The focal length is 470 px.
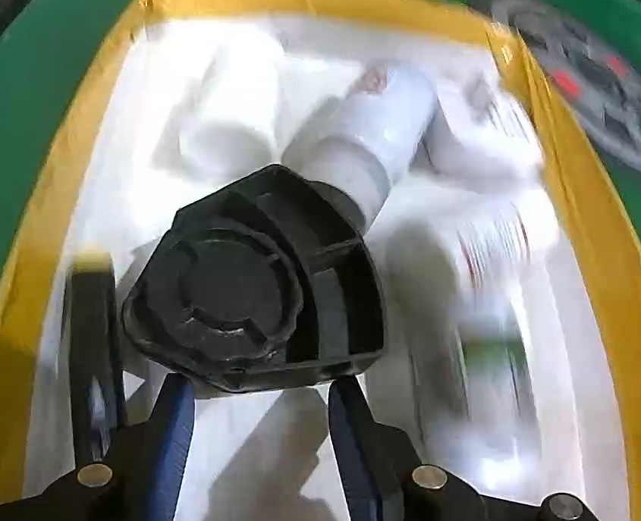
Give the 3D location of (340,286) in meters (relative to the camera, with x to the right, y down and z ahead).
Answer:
(0.005, 0.006, 0.114)

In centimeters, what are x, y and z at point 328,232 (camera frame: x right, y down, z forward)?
(0.2, -0.7, 11.8)

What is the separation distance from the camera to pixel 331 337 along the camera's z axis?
10.7 centimetres

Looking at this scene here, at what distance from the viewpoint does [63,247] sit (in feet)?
0.412

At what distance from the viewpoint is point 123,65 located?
0.526 ft

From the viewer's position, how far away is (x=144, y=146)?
0.150 meters

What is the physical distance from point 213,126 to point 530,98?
138 mm

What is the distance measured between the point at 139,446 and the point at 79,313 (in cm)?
4.2

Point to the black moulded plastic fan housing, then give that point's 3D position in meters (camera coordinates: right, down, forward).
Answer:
(259,289), at (-0.014, 0.007, 0.105)

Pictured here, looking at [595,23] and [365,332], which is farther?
[595,23]

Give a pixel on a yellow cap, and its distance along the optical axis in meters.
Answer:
[92,262], 0.118 meters

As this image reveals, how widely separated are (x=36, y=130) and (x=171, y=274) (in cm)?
10.6

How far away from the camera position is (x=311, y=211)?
12.0 centimetres

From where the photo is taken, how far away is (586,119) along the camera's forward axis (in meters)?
0.256

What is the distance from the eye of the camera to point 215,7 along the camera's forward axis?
17.1cm

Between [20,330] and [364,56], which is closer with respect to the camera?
[20,330]

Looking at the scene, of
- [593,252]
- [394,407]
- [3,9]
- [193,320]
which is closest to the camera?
[193,320]

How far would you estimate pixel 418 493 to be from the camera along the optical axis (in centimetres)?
7.4

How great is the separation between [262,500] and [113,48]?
0.166 m
